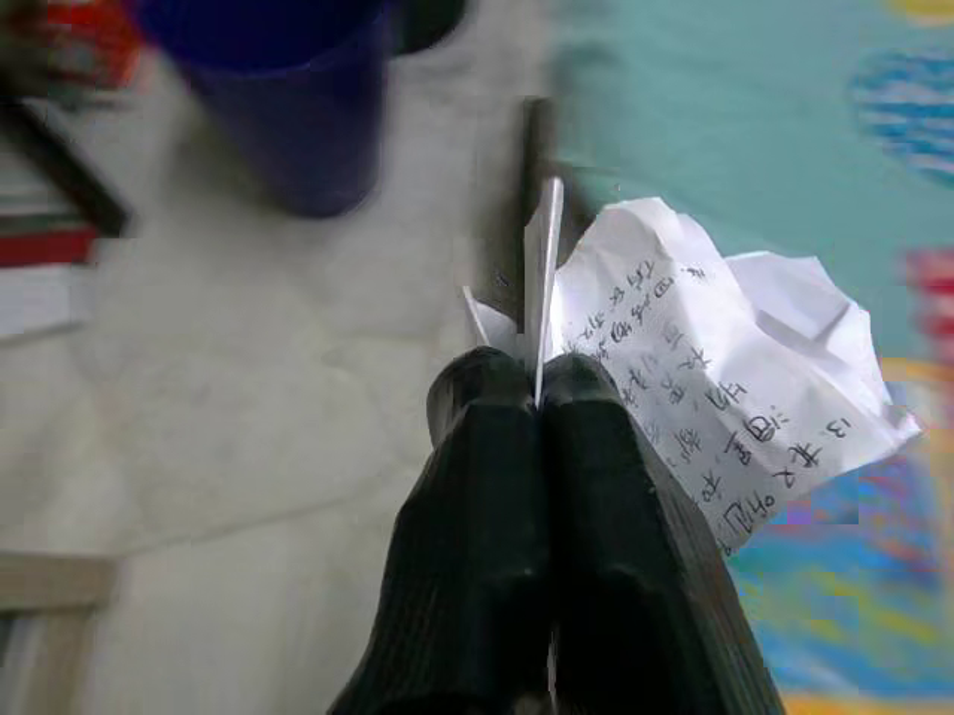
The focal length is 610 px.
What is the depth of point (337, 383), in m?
0.803
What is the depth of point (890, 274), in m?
0.353
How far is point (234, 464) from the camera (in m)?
0.773
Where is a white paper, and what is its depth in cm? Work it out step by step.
Pixel: (740, 361)
Edge pixels: (608, 208), (832, 476)
Size in pixels = √((832 − 608)² + (476 − 208)²) = 349 px
True size ≈ 6.1 cm
Distance from the camera = focal length × true size / size in pixels = 610 × 6.1 / 349 = 10.7 cm
